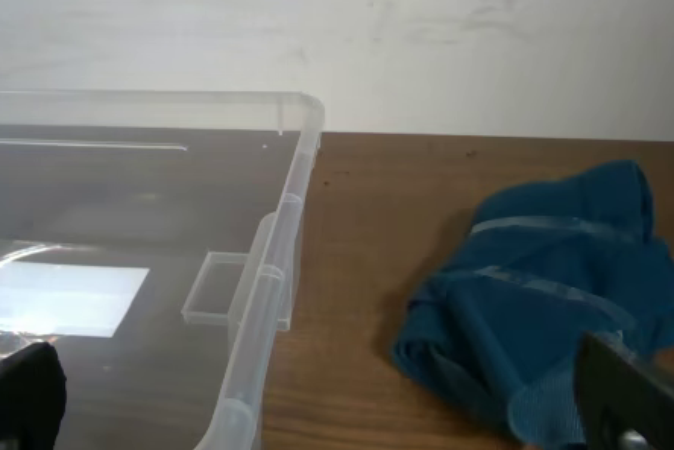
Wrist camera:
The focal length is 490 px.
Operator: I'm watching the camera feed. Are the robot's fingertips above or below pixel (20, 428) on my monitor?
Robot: Above.
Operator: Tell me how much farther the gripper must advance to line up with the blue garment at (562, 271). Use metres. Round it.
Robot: 0.17m.
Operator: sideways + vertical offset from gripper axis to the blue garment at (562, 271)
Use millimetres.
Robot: 158mm right, then 95mm down.
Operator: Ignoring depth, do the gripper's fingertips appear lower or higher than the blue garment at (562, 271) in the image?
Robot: Lower.
